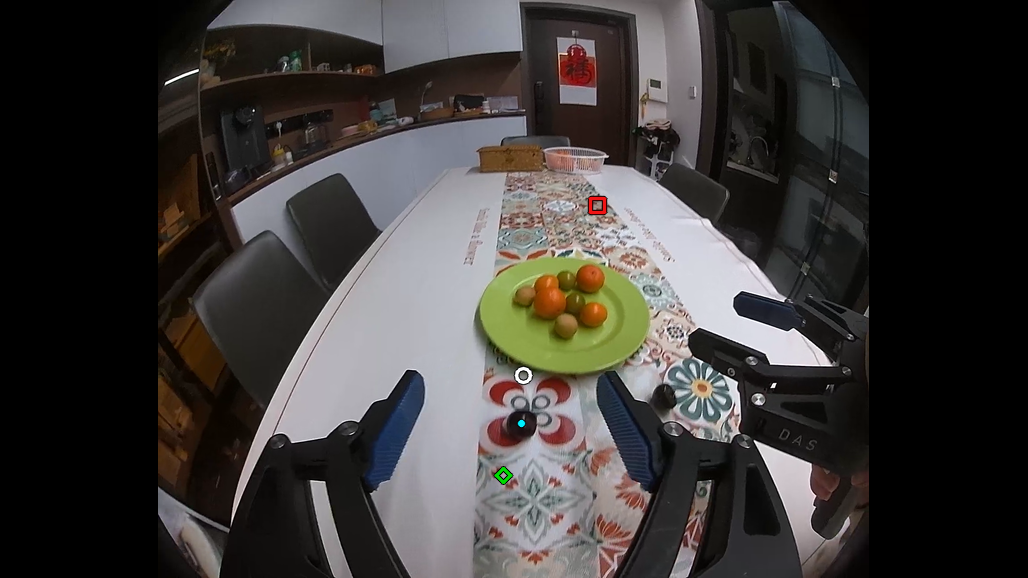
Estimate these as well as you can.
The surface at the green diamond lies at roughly 20 cm from the camera.
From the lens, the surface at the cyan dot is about 22 cm away.
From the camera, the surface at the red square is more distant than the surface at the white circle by 38 cm.
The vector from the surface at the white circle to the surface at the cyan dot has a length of 7 cm.
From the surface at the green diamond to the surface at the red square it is 66 cm.
